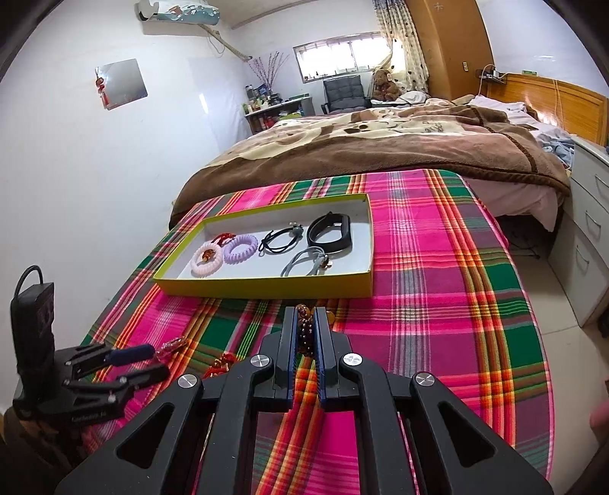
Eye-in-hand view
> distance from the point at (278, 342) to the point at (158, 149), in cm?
About 191.5 centimeters, straight-line.
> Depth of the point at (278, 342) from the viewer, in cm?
Roughly 9.0 centimeters.
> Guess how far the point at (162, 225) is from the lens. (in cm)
I'd say 151.0 centimeters.
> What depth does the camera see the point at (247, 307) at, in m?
It's 0.241 meters away.
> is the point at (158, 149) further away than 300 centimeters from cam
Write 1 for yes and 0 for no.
0
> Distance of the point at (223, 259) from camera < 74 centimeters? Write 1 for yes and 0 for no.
1
